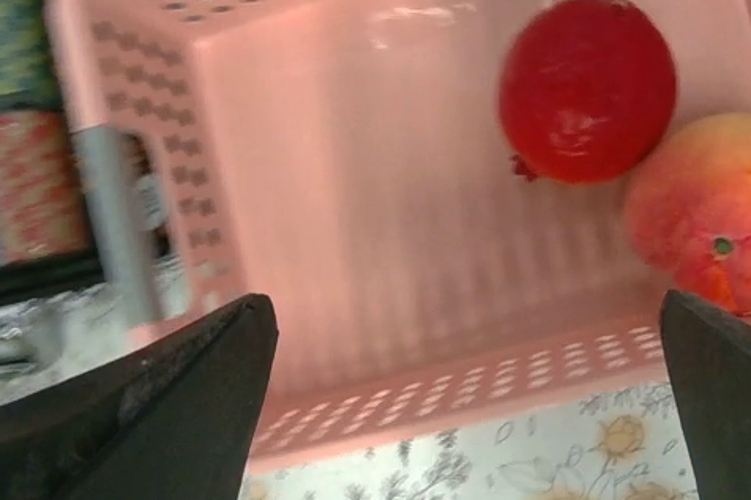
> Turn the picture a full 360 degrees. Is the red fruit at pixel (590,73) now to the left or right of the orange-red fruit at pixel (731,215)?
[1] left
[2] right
[1] left
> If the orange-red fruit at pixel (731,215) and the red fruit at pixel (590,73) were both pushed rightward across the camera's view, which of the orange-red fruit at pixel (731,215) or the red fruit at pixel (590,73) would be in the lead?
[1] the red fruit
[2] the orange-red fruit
[2] the orange-red fruit
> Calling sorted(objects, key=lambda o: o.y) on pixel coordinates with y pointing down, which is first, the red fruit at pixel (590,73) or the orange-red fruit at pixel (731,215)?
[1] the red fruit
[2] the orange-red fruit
[1] the red fruit
